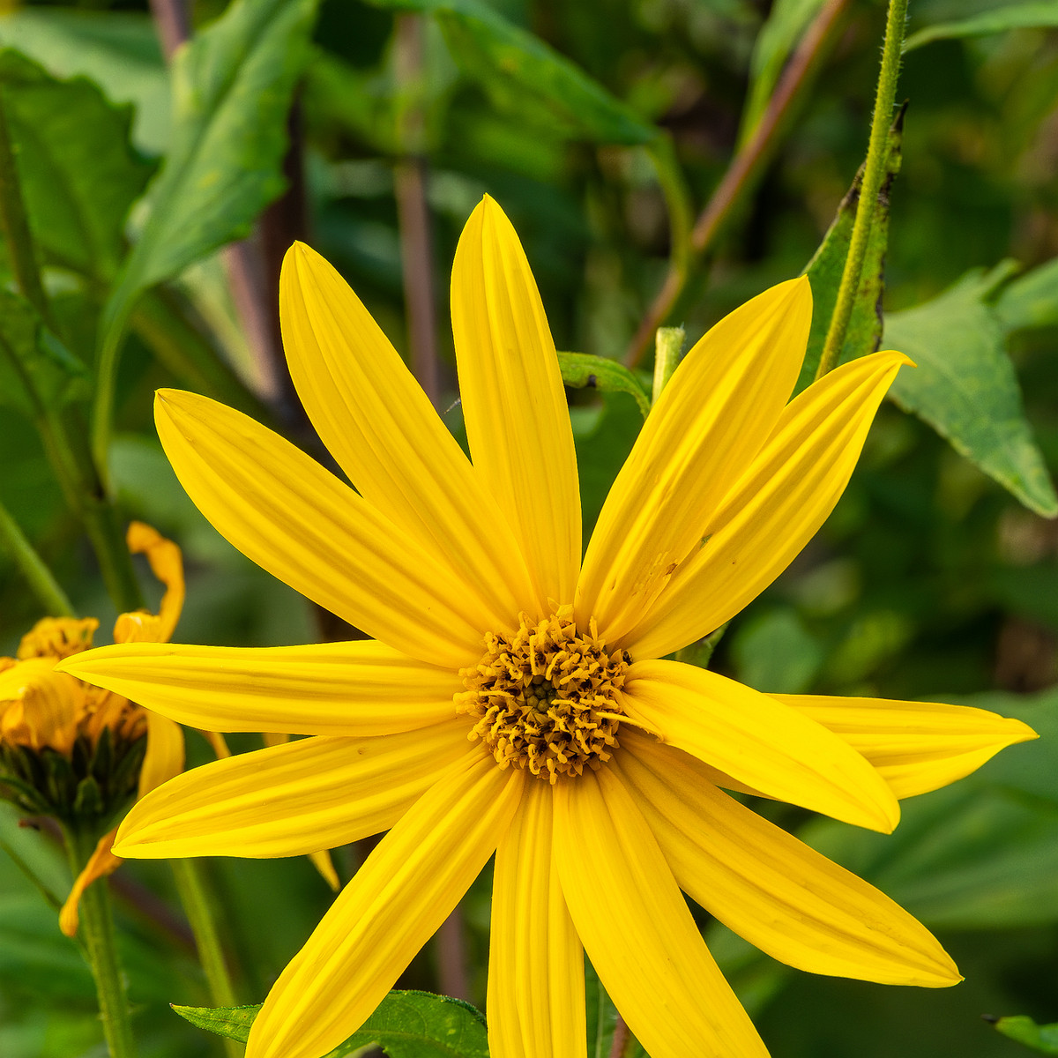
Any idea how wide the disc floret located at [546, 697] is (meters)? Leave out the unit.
0.016
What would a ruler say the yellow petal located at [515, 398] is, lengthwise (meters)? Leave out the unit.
0.037
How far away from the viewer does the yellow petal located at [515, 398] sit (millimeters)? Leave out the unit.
152
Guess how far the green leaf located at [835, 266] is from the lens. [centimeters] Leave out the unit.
16.3
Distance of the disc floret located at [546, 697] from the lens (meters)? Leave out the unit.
0.161
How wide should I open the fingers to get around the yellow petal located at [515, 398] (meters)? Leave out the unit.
0.009
